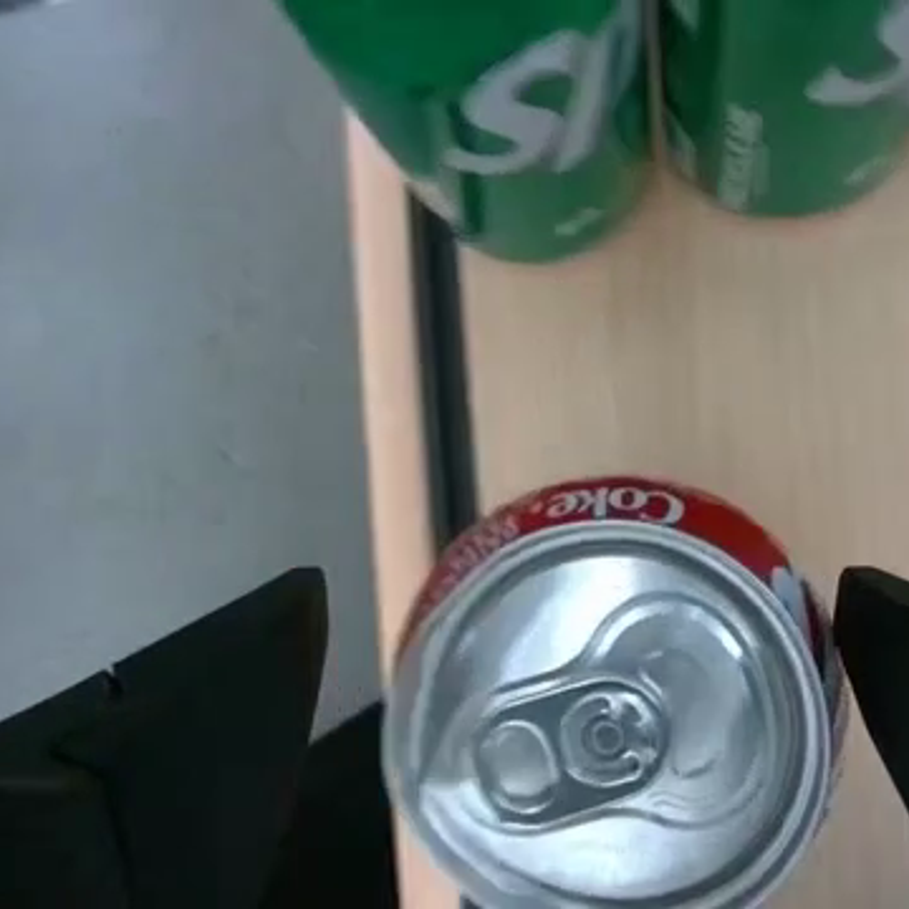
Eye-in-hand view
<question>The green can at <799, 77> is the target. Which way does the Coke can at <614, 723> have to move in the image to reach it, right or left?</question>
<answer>right</answer>
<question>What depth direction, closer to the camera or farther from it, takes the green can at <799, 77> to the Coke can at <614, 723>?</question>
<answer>closer</answer>
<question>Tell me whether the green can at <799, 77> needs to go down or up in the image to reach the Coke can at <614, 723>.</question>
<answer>down</answer>
